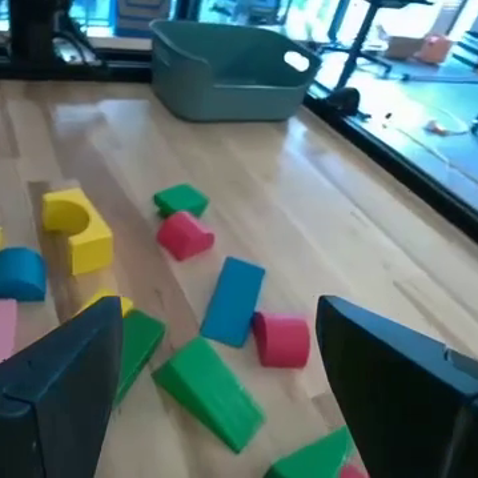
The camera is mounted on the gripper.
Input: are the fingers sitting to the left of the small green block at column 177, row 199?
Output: Nope.
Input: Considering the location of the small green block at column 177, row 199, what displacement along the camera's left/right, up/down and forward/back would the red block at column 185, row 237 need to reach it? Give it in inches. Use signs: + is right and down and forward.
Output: [-0.3, -1.3, +1.2]
